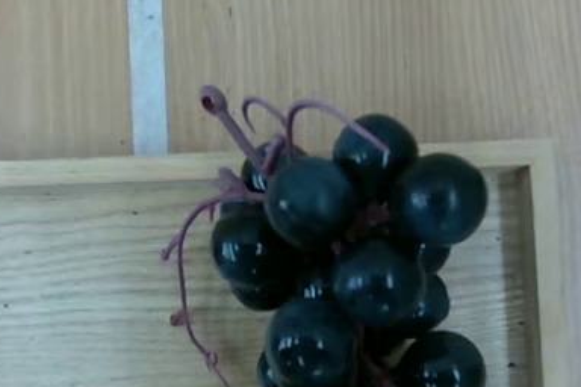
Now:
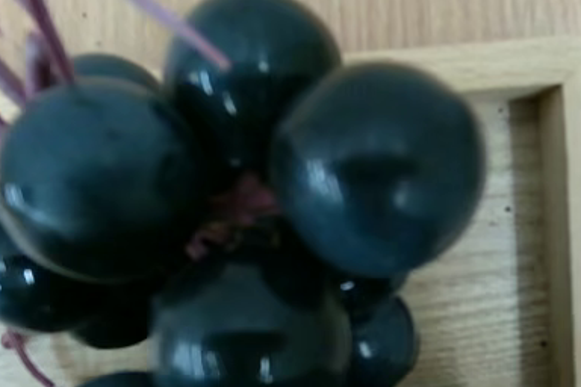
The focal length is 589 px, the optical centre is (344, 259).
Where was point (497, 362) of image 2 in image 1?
[492, 334]
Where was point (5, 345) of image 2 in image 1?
[174, 319]
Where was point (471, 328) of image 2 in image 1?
[475, 313]
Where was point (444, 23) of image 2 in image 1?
[457, 128]
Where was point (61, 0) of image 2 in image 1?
hidden
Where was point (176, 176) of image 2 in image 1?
[355, 198]
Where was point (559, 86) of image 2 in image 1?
[527, 167]
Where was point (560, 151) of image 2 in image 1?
[528, 203]
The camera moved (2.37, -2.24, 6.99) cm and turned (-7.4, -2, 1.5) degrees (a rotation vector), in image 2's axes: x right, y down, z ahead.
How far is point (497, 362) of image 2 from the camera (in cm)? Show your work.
Same point in image 1: (492, 334)
Lens distortion: small
Corrected for the turn = (492, 334) rotated by (7.4, 2, -1.5) degrees = (514, 254)
Disparity in y = 254 - 362 = -108 px
Pixels from centre = 254 - 259 = -5 px
Depth = (focal length * move down - pixels from centre * move ahead) / disparity = (589 * (-2.24) - (-5) * 6.99) / (-108) = (-1319.36 - (-34.95)) / (-108) = -1284.41 / (-108) = 11.9 cm
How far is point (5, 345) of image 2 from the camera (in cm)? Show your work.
Same point in image 1: (174, 319)
Lens distortion: small
Corrected for the turn = (174, 319) rotated by (7.4, 2, -1.5) degrees = (198, 247)
Disparity in x = 198 - 5 = 193 px
Pixels from centre = 198 - 344 = -146 px
Depth = (focal length * move right - pixels from centre * move ahead) / disparity = (589 * 2.37 - (-146) * 6.99) / 193 = (1395.93 - (-1020.54)) / 193 = 2416.47 / 193 = 12.5 cm
